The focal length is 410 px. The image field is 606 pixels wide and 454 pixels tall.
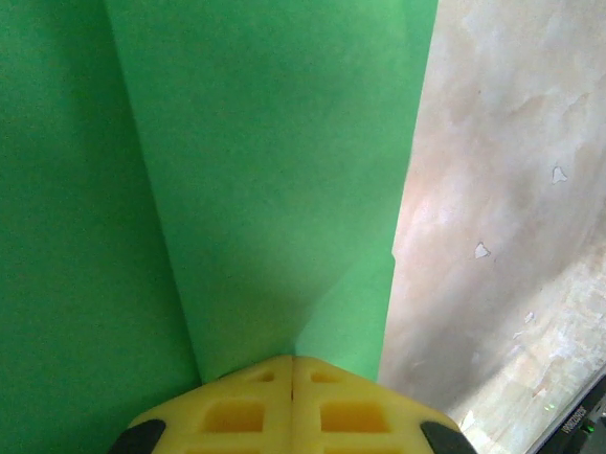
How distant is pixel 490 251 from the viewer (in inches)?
5.65

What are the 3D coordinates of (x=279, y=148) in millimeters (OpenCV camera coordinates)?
(-4, -14, 71)

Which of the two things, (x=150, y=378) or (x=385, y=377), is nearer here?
(x=150, y=378)

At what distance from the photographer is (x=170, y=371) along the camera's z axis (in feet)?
0.235

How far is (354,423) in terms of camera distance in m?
0.074

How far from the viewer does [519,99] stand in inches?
4.80

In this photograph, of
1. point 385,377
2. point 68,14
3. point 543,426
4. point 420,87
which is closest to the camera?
point 68,14

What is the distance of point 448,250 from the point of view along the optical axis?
0.408 feet

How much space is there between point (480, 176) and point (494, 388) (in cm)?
12.7

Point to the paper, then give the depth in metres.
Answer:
[275,161], 0.071 metres

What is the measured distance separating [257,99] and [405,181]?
4.8 cm

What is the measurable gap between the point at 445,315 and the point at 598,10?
0.361 ft

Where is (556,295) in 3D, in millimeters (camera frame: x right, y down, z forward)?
(130, 35, 214)

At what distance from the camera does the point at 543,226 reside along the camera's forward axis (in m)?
0.170

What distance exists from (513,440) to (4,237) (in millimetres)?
303

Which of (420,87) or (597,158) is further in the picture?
(597,158)

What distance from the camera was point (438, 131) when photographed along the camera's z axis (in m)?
0.101

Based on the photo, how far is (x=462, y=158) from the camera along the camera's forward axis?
0.112m
